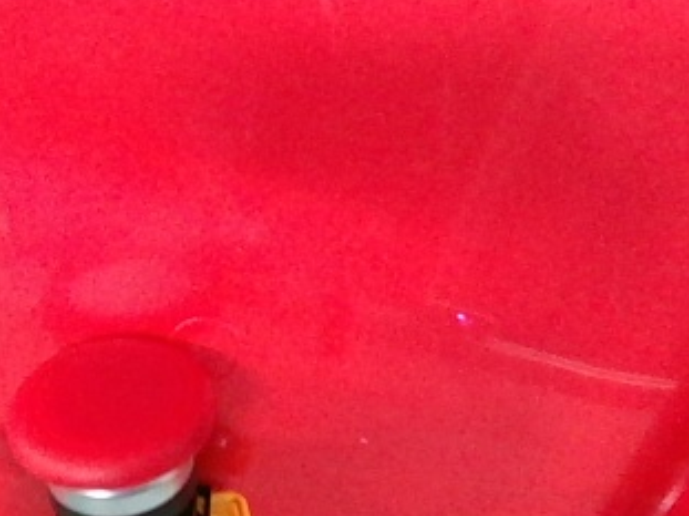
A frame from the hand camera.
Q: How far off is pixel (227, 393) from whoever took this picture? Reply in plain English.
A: Depth: 7.0 in.
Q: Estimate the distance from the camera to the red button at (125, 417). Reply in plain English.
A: The red button at (125, 417) sits about 6.1 in away.
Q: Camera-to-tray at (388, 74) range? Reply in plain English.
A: I'd say 5.9 in.
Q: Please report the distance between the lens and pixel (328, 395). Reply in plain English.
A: Approximately 7.1 in.
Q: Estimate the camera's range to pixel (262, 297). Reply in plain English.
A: It's roughly 6.6 in from the lens.
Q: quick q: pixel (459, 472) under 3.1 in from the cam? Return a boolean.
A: false
